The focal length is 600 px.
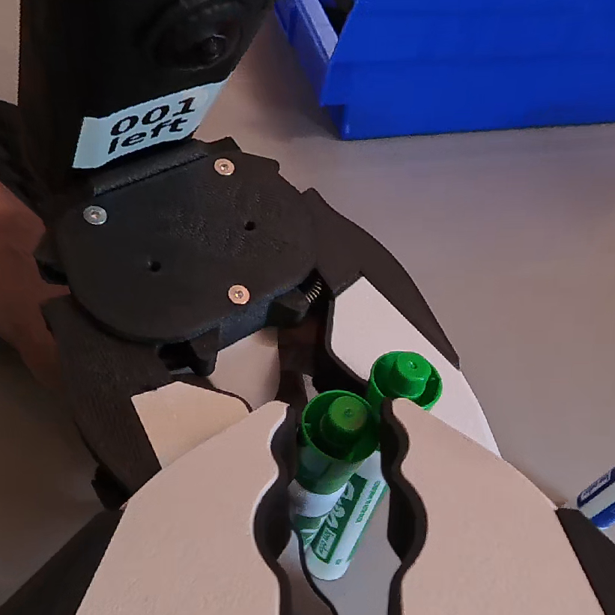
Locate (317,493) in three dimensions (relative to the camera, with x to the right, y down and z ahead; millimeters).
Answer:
(3, 47, 142)

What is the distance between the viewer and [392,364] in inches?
5.79

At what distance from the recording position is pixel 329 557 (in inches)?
6.99

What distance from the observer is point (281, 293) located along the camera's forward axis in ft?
0.576

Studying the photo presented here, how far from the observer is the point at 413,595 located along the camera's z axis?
0.236 ft

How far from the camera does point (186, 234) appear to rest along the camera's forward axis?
176 mm

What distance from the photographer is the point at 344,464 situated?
130mm

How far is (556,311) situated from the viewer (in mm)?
335

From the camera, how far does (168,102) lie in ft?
0.518

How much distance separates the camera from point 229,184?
0.189m
